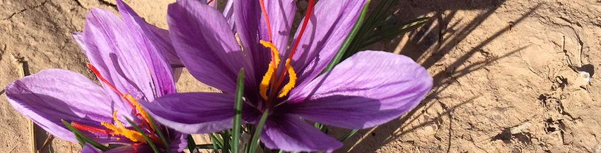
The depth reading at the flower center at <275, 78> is 15 centimeters.
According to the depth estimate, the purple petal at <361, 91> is 15 centimeters from the camera.
